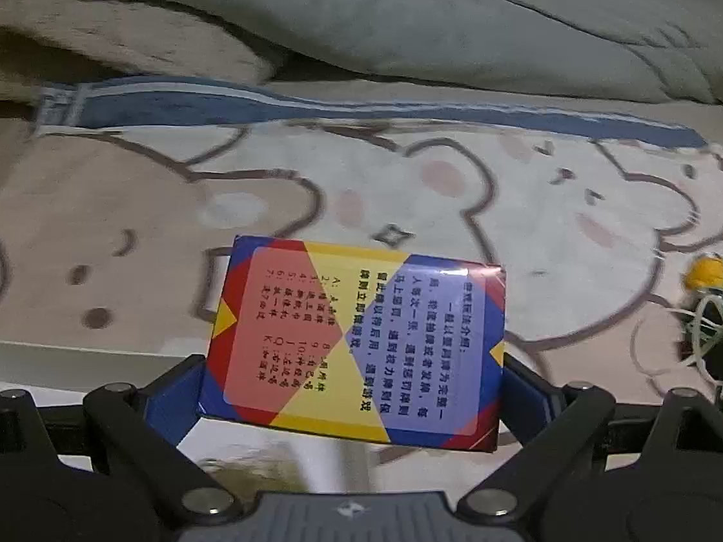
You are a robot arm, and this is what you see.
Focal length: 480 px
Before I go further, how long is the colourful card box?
8.4cm.
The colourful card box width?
5.6cm.
